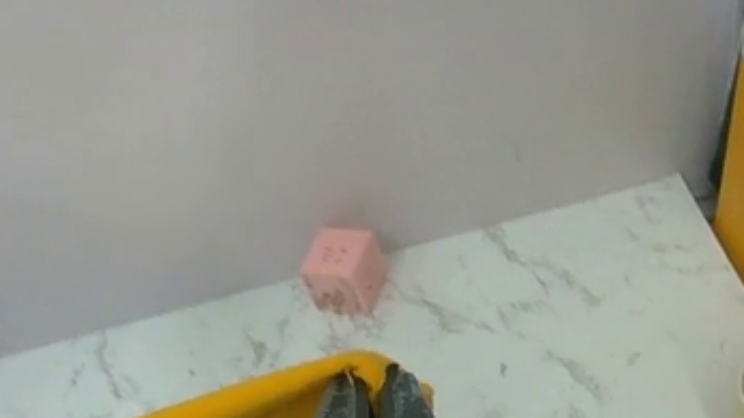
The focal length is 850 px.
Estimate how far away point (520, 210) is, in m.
0.846
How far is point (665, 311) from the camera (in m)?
0.738
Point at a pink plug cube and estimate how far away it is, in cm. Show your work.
Location: (346, 268)
Edges: (303, 267), (385, 273)
Size in pixels = sqrt((385 - 303)**2 + (273 - 267)**2) = 82 px
True size ~ 8.2 cm
Depth = focal length * true size / size in pixels = 850 * 8.2 / 82 = 85.0 cm
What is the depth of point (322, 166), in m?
0.776
